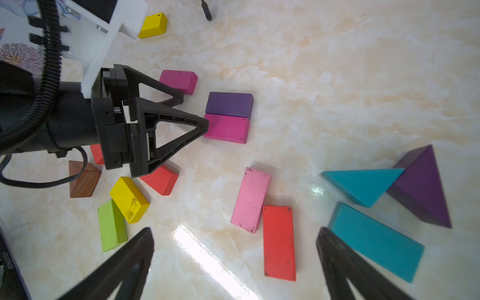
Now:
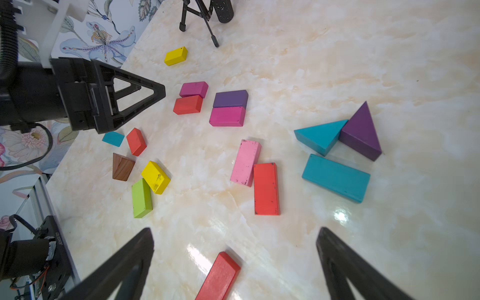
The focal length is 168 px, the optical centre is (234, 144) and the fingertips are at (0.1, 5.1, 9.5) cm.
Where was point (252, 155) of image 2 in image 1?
[261, 193]
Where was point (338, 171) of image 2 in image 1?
[379, 235]
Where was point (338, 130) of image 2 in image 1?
[390, 183]
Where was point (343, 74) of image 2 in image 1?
[388, 88]
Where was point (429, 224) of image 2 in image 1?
out of view
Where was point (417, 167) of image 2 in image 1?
out of view
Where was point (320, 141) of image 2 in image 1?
[362, 195]
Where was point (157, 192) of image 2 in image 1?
[133, 221]
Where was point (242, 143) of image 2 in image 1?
[247, 173]
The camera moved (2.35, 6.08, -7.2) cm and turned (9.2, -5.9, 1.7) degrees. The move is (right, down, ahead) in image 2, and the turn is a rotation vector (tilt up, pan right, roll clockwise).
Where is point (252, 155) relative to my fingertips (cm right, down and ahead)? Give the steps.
Same point in image 1: (261, 193)
Lens distortion: small
Without the rotation = (261, 193) rotated by (-9.2, 5.9, -1.7) degrees = (283, 224)
Disparity in y = 224 − 155 = 69 px
Pixels from centre = 224 − 144 = 80 px
Depth = (focal length × move down − pixels from centre × move ahead) ÷ disparity = (168 × 6.08 − 80 × (-7.2)) ÷ 69 = (1021.44 − (-576)) ÷ 69 = 1597.44 ÷ 69 = 23.2 cm
Right of the camera = (x − centre x) × depth ÷ focal length = (252 − 234) × 23.2 ÷ 168 = 2.5 cm
Down from the camera = (y − centre y) × depth ÷ focal length = (155 − 144) × 23.2 ÷ 168 = 1.5 cm
From the fingertips = (right, down, depth) − fingertips = (2.5, 1.5, 23.2) − (0.1, 5.1, 9.5) = (2.4, -3.6, 13.7) cm
Between the fingers? no
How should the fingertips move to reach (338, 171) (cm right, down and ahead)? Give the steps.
Same point in image 1: (379, 235)
Lens distortion: small
Without the rotation = (379, 235) rotated by (-9.2, 5.9, -1.7) degrees = (437, 281)
Disparity in y = 281 − 171 = 110 px
Pixels from centre = 281 − 144 = 137 px
Depth = (focal length × move down − pixels from centre × move ahead) ÷ disparity = (168 × 6.08 − 137 × (-7.2)) ÷ 110 = (1021.44 − (-986.4)) ÷ 110 = 2007.84 ÷ 110 = 18.3 cm
Right of the camera = (x − centre x) × depth ÷ focal length = (338 − 234) × 18.3 ÷ 168 = 11.3 cm
Down from the camera = (y − centre y) × depth ÷ focal length = (171 − 144) × 18.3 ÷ 168 = 2.9 cm
From the fingertips = (right, down, depth) − fingertips = (11.3, 2.9, 18.3) − (0.1, 5.1, 9.5) = (11.2, -2.2, 8.8) cm
Between the fingers? no
